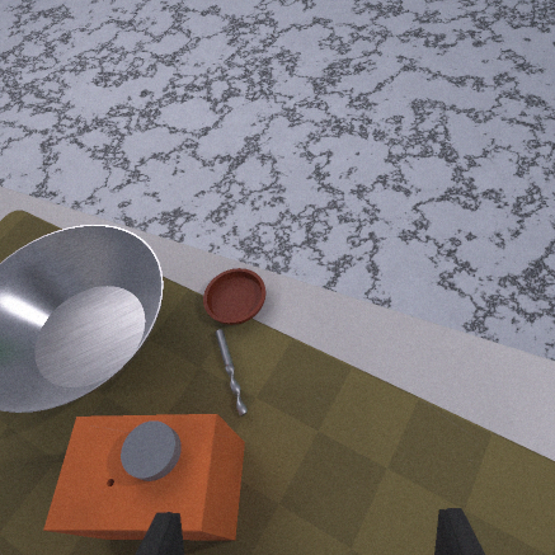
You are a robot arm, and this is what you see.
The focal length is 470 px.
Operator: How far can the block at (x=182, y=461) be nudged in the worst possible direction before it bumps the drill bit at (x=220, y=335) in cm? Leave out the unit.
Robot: 1.8
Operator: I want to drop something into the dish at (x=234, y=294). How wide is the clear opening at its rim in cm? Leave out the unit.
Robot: 4.8
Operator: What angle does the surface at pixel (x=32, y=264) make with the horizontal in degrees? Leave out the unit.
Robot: 57
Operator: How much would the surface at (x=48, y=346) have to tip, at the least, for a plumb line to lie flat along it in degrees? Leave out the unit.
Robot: 90
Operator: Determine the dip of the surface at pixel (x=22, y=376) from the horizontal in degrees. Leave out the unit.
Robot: 50
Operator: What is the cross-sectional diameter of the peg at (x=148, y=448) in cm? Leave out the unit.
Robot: 3.2
